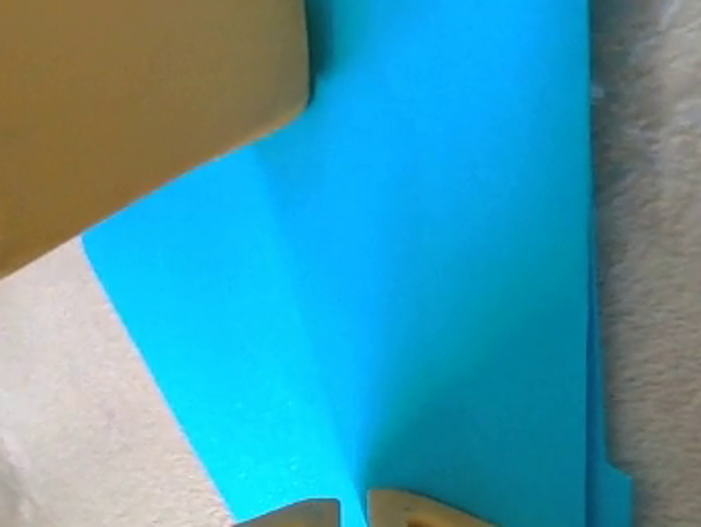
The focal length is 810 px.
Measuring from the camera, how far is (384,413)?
9.2cm

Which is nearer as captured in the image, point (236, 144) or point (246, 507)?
point (236, 144)

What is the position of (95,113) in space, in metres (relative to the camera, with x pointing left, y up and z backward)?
(0.021, 0.013, -0.067)

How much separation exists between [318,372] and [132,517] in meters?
0.080

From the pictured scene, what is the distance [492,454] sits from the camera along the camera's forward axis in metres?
0.082

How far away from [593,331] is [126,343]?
0.302 ft

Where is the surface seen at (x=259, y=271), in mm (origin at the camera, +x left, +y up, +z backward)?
(11, -1, -102)

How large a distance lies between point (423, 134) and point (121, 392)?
92 mm

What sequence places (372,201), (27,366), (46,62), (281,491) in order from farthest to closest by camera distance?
(27,366) → (281,491) → (372,201) → (46,62)

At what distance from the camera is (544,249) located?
0.233 ft

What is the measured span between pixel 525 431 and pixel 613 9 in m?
0.039

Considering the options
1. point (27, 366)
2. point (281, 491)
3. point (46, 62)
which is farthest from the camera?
point (27, 366)

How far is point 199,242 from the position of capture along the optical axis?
11.0 centimetres

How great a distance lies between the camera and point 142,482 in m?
0.151

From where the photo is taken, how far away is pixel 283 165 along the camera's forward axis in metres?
0.092

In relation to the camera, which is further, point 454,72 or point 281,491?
point 281,491

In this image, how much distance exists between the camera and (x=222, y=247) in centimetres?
10.6

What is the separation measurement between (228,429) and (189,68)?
62 millimetres

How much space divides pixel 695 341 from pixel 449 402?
0.089 ft

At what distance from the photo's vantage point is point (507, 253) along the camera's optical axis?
0.074m

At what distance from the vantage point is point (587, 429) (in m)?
0.074

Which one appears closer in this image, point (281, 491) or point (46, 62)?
point (46, 62)

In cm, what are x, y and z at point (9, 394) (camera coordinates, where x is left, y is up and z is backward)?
(8.1, -3.1, -19.3)
